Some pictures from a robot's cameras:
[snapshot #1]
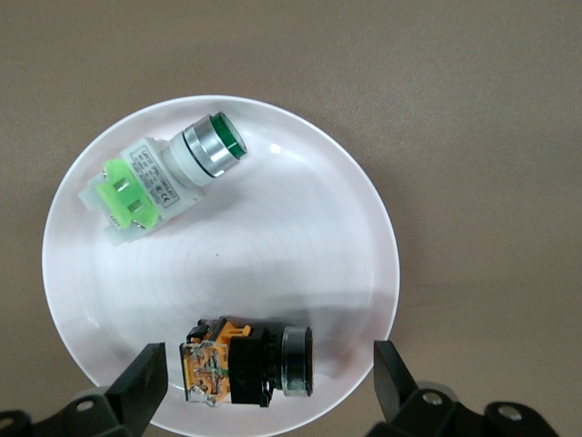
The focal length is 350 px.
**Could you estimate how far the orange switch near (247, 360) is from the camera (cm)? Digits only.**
17.6

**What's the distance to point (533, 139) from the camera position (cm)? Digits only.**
18.0

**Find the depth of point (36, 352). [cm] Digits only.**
21.2

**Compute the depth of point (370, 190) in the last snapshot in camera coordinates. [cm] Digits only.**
16.8

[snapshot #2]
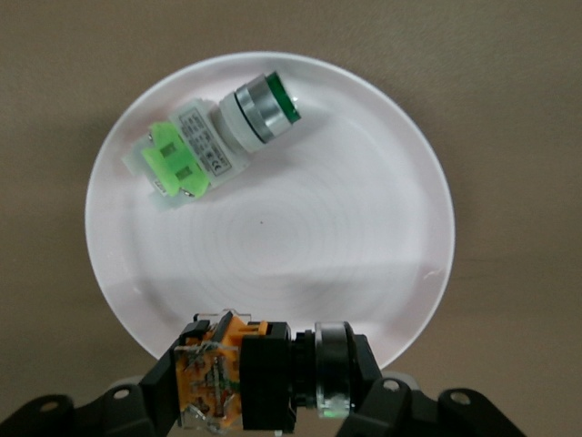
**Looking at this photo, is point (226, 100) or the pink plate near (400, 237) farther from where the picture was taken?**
pink plate near (400, 237)

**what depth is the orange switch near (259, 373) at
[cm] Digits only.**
12.2

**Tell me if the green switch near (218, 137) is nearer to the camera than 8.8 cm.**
no

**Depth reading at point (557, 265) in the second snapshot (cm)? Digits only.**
19.0

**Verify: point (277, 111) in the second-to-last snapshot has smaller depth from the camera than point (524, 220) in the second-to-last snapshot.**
yes

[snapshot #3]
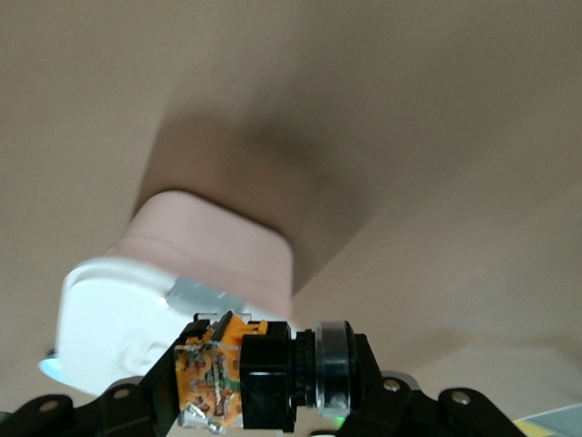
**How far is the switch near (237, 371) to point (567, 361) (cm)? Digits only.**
70.5

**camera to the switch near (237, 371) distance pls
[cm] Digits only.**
12.4

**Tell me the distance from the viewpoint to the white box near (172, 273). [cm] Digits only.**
30.7

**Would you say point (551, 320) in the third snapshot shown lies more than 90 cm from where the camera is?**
no

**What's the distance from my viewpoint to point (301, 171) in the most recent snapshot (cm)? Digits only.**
38.6

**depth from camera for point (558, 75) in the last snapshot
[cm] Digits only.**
29.0

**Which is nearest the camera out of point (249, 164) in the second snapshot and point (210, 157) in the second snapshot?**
point (210, 157) in the second snapshot

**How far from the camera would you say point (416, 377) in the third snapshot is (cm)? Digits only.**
69.6

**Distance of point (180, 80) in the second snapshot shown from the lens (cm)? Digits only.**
15.3

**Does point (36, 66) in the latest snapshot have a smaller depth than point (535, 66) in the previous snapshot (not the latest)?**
no

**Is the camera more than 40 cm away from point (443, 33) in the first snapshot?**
no

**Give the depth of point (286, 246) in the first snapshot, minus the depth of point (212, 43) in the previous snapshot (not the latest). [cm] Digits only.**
2.8

